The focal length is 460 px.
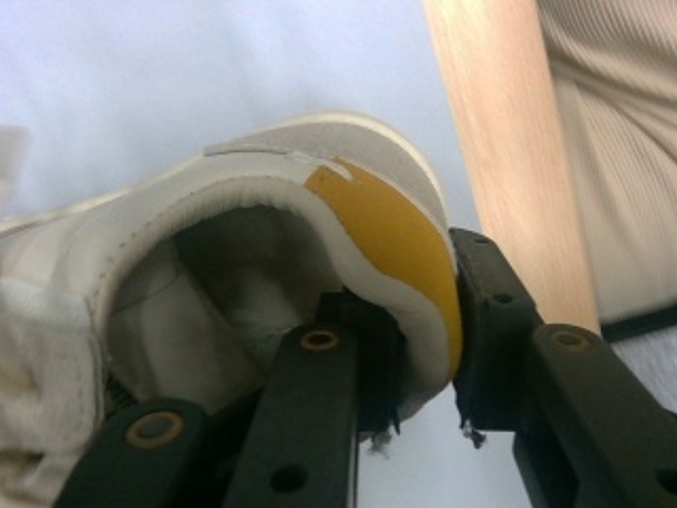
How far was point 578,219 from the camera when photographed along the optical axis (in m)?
0.17

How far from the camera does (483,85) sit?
0.16 metres

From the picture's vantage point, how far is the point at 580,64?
0.21 metres

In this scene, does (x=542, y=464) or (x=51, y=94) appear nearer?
(x=542, y=464)

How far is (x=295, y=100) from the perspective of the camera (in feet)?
0.47

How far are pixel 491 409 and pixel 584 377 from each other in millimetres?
21

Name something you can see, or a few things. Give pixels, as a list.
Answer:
- sneaker (246,242)

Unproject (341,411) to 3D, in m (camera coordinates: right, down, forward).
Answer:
(0.001, 0.021, 0.060)

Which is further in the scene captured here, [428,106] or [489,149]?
[489,149]

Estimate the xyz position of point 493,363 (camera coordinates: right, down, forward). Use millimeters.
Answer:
(27, 19, 77)

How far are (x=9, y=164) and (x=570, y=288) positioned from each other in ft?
0.65

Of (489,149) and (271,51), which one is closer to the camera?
(271,51)

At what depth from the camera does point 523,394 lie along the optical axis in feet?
0.25

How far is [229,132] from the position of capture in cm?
14.7

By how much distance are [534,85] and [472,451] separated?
0.452ft

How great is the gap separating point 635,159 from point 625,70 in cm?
4.2

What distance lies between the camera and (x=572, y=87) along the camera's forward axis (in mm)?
215

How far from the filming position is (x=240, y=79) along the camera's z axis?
143 mm
